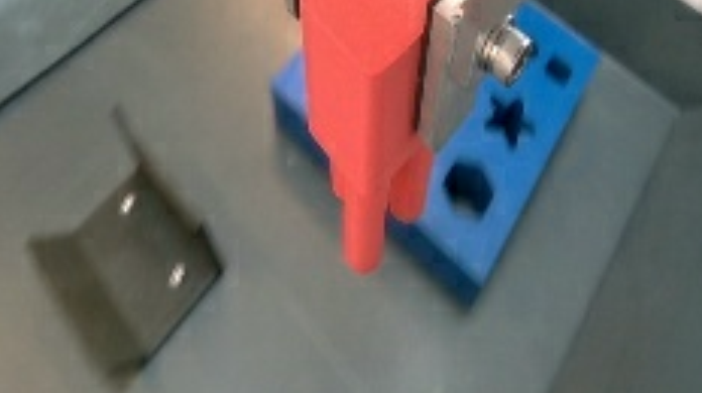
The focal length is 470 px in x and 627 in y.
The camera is 0.394 m above the table.
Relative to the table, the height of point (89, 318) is 0.029 m.
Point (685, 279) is 0.053 m above the table.
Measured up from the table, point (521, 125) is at 0.044 m.
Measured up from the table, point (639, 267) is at 0.022 m.
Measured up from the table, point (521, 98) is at 0.048 m.
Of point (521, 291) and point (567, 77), point (567, 77) is higher.
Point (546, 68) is 0.043 m above the table.
